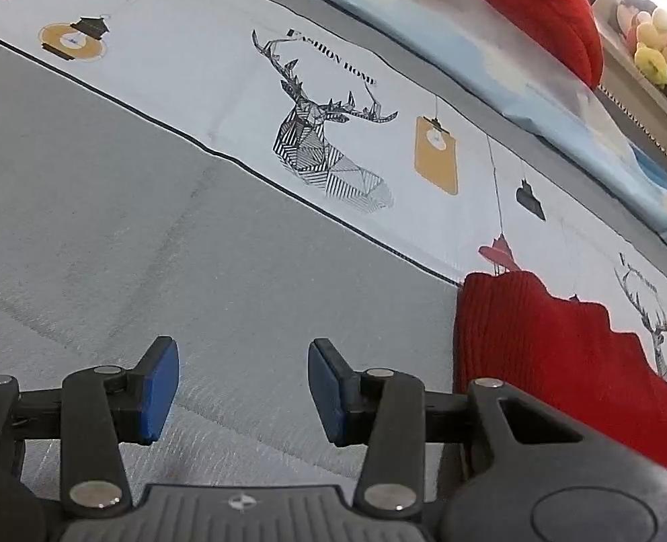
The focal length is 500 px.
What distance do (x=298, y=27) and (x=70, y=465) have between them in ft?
1.958

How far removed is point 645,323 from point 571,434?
72.4 cm

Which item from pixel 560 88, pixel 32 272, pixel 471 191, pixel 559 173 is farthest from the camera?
pixel 560 88

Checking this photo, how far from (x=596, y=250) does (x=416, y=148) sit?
349mm

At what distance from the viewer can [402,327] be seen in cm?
39.1

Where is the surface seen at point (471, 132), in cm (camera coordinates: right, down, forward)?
(19.2, -18.1, 64.5)

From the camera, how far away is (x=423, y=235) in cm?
46.6

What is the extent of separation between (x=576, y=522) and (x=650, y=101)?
1723mm

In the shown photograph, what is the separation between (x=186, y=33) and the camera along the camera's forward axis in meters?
0.450

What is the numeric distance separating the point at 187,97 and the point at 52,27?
147 mm

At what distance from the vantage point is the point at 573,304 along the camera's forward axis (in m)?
0.504

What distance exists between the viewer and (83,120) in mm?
331

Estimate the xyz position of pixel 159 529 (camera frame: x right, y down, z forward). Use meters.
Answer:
(-0.021, 0.033, 0.055)

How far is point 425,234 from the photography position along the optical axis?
0.469 metres

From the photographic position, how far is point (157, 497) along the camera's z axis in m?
0.061

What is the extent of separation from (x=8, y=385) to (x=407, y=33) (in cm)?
74.7

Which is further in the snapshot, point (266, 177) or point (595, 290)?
point (595, 290)

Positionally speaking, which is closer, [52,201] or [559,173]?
[52,201]

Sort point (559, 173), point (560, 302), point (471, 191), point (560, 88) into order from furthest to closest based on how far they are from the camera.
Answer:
point (560, 88)
point (559, 173)
point (471, 191)
point (560, 302)

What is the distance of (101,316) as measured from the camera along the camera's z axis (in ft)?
0.884

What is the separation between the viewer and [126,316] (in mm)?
278

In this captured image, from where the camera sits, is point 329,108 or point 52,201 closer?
point 52,201

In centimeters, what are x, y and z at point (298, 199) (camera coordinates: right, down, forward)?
(-2.9, -5.9, 40.7)
